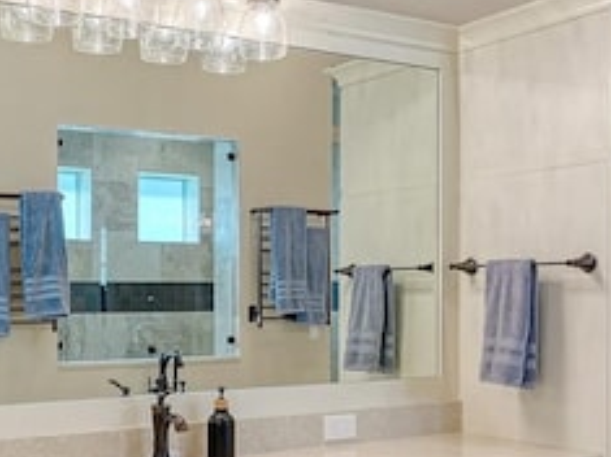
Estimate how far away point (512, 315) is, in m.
2.945
